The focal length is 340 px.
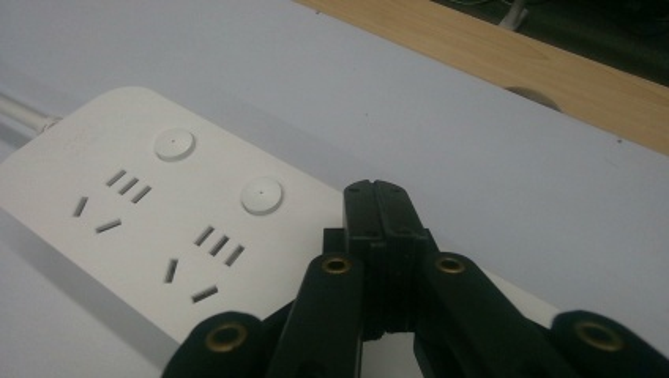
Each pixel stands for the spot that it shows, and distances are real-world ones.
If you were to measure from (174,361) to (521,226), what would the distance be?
5.87 inches

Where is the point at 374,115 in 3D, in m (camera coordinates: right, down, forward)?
(0.022, -0.039, 0.185)

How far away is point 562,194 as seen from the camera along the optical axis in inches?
6.44

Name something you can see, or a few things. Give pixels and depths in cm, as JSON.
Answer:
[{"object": "round button", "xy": [261, 194], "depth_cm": 11.9}, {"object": "white power strip", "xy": [142, 213], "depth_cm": 11.4}]

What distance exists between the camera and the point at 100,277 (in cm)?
10.2

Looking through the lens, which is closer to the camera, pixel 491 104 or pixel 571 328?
pixel 571 328

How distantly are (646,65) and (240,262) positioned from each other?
171.0cm

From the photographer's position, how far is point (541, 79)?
0.24 m

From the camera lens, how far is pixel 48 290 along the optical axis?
5.08 inches

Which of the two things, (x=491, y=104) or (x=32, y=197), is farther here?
(x=491, y=104)

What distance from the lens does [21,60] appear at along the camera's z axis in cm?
19.5

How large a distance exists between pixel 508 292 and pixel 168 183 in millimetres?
112

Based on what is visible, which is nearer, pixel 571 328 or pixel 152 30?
pixel 571 328

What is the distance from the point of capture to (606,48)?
1303 mm

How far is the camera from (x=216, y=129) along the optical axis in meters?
0.14

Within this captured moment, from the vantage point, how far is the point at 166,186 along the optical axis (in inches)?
4.73

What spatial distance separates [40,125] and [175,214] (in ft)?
0.28

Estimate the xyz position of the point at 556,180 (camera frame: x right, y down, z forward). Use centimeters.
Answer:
(11.0, -0.4, 16.8)
